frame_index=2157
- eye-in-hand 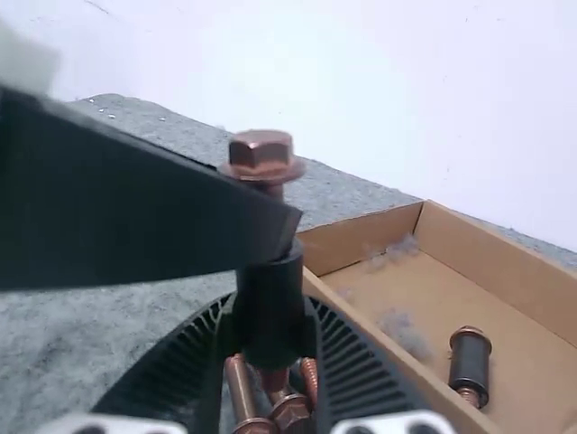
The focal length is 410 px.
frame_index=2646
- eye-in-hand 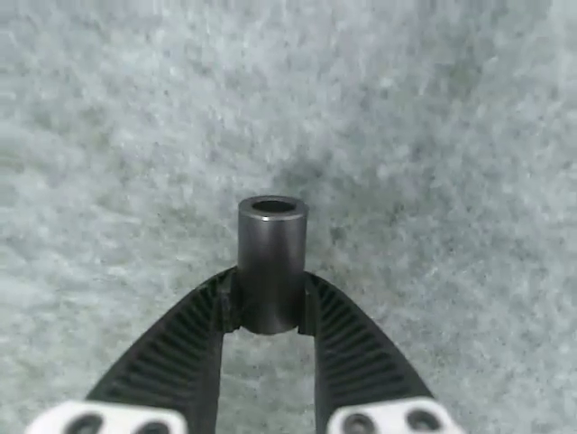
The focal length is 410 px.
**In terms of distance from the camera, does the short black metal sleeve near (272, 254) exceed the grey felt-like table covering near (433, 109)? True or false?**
False.

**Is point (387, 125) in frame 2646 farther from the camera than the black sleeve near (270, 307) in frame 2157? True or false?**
True.

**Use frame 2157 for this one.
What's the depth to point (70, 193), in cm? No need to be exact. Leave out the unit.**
6

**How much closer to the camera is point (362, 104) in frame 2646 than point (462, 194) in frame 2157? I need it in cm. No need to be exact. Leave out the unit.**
34

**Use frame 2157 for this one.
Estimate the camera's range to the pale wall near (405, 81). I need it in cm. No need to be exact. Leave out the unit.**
46

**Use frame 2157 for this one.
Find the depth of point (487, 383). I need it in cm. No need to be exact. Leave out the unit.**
21

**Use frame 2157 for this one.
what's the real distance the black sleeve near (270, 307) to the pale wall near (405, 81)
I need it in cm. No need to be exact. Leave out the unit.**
42

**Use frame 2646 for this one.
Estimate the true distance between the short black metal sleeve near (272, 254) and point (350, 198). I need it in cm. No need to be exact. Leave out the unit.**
4

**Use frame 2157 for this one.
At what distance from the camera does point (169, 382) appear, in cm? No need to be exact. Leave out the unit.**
9

